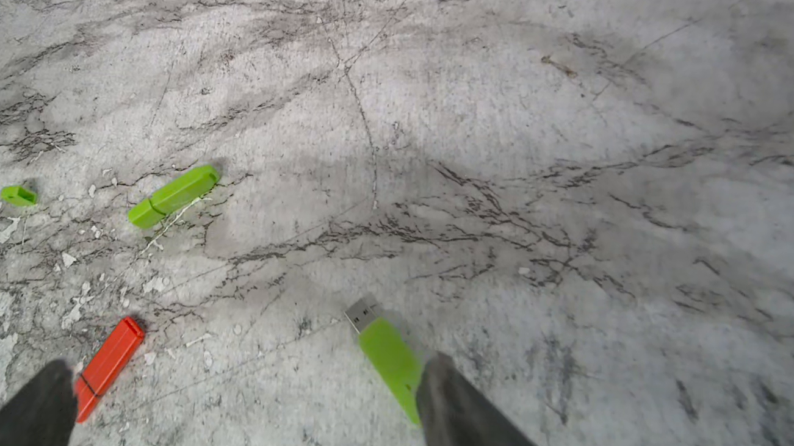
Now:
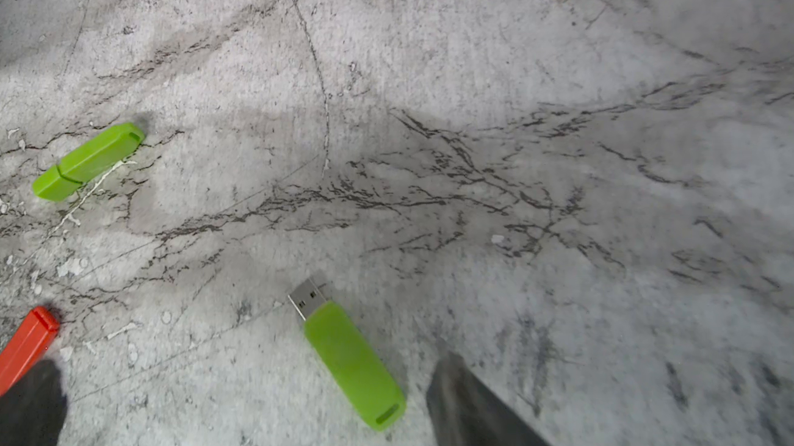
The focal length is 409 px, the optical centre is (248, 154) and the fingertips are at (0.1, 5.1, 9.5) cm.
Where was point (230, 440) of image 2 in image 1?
[293, 437]
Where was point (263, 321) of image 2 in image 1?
[322, 335]
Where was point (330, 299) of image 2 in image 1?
[380, 317]
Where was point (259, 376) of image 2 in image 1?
[319, 382]
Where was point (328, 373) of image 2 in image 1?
[380, 380]
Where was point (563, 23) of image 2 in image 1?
[573, 95]
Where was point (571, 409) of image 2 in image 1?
[594, 418]
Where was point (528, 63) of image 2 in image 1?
[545, 126]
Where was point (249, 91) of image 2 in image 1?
[308, 143]
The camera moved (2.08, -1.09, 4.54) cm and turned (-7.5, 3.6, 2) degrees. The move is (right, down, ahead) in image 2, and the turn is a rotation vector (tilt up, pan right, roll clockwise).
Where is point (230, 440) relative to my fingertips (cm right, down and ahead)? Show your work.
Match in image 1: (293, 437)
Lens distortion: small
With the camera's turn undone = (293, 437) rotated by (7.5, -3.6, -2) degrees = (273, 362)
Shift in y = 362 - 440 = -78 px
Pixels from centre = 362 - 154 = 208 px
Depth = (focal length * move down - pixels from centre * move ahead) / shift = (409 * (-1.09) - 208 * 4.54) / (-78) = (-445.81 - 944.32) / (-78) = -1390.13 / (-78) = 17.8 cm
Right of the camera: about -0.8 cm
Down from the camera: about 11.6 cm
Offset = (right, down, depth) - fingertips = (-0.8, 11.6, 17.8) - (0.1, 5.1, 9.5) = (-0.9, 6.5, 8.3) cm
Between the fingers? no
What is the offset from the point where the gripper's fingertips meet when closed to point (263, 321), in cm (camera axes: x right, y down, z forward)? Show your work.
Match in image 1: (322, 335)
Lens distortion: small
With the camera's turn undone = (322, 335) rotated by (7.5, -3.6, -2) degrees = (298, 271)
Shift in y = 271 - 321 = -50 px
Pixels from centre = 271 - 154 = 117 px
Depth = (focal length * move down - pixels from centre * move ahead) / shift = (409 * (-1.09) - 117 * 4.54) / (-50) = (-445.81 - 531.18) / (-50) = -976.99 / (-50) = 19.5 cm
Right of the camera: about 0.7 cm
Down from the camera: about 7.4 cm
Offset = (right, down, depth) - fingertips = (0.7, 7.4, 19.5) - (0.1, 5.1, 9.5) = (0.6, 2.3, 10.0) cm
Between the fingers? no
